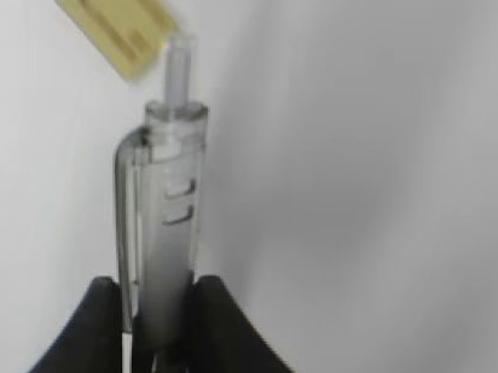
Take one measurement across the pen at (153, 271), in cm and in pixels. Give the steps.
Actual span ~ 1.4 cm
Opposite edges: (119, 269), (193, 275)
Span in the image = sqrt((193 - 119)**2 + (275 - 269)**2) = 74 px
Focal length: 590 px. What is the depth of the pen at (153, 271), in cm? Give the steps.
Depth = focal length * actual span / span in the image = 590 * 1.4 / 74 = 11.2 cm
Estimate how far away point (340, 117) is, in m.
0.182
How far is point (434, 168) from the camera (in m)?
0.188
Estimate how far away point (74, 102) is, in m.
0.179
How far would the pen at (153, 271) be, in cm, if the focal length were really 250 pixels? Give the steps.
Depth = focal length * actual span / span in the image = 250 * 1.4 / 74 = 4.7 cm
